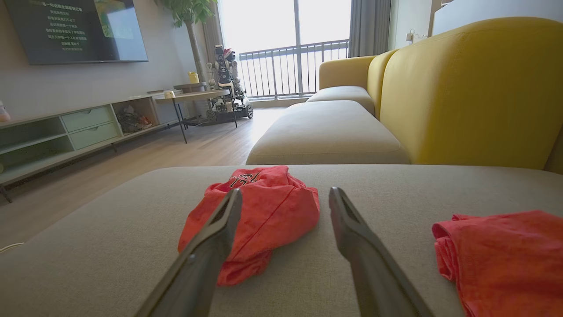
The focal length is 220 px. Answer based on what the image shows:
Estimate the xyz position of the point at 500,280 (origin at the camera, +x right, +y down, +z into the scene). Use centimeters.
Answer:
(20.8, 9.9, 19.5)

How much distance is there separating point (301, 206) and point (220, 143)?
2055 mm

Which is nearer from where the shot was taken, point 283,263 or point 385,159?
point 283,263

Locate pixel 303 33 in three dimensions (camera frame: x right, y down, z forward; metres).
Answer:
(0.363, -2.426, 3.650)

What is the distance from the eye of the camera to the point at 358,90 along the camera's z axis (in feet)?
7.126

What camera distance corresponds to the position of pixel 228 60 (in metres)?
3.139

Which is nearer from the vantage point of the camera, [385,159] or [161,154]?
[385,159]

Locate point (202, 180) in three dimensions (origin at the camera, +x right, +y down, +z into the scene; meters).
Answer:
(-0.187, 0.009, 0.508)

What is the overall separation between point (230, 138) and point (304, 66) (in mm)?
2377

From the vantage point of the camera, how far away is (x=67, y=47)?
1.859 m

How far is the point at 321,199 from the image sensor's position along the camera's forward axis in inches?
14.42

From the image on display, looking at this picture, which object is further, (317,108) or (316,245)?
(317,108)

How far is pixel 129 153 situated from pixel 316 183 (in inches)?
93.81

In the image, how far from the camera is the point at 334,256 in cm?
26.5

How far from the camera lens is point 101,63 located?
7.321ft

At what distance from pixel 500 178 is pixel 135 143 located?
9.916 ft

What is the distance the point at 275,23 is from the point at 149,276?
14.485ft

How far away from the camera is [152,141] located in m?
2.507

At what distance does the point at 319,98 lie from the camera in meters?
1.936

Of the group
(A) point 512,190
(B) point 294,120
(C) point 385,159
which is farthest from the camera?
(B) point 294,120

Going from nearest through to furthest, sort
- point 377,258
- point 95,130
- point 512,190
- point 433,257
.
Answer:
point 377,258
point 433,257
point 512,190
point 95,130

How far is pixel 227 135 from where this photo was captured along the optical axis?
2.473m

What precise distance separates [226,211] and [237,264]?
0.527ft
